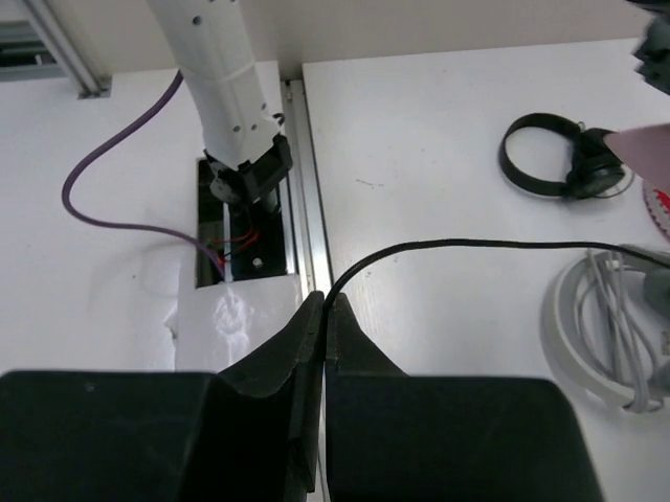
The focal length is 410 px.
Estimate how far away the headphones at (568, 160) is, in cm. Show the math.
Real size: about 16.8 cm
Edge pixels: (502, 142), (623, 176)
Size in the image = sqrt((623 - 502)^2 + (176 - 142)^2) = 126 px
Depth = focal length * real size / size in the image = 410 * 16.8 / 126 = 54.7 cm
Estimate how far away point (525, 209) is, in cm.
57.2
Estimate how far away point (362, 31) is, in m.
0.656
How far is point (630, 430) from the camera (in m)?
0.444
